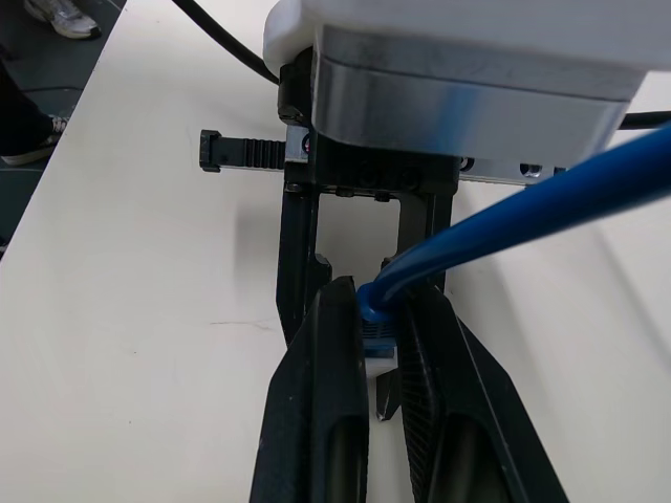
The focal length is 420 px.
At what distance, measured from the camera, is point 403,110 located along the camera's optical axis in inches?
2.62

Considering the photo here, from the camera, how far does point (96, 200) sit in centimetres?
17.5

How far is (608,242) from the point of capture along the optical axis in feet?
0.613

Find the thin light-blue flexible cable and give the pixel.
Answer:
(524, 210)

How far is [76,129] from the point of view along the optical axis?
194 millimetres

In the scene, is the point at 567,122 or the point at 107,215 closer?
the point at 567,122

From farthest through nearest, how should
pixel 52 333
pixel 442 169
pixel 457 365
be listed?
1. pixel 52 333
2. pixel 442 169
3. pixel 457 365

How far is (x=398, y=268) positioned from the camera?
0.070 metres

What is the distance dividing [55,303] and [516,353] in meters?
0.173

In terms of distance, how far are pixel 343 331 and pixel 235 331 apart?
3.56 inches

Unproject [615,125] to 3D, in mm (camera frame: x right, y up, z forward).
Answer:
(48, 22, 70)

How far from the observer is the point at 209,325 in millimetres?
152

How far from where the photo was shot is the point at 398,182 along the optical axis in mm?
109

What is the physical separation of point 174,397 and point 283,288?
59 millimetres

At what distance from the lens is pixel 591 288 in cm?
17.4

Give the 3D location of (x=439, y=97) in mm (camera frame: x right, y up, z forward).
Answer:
(17, 25, 65)

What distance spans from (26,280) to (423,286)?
15.2 cm

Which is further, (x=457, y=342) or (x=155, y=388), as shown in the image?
(x=155, y=388)
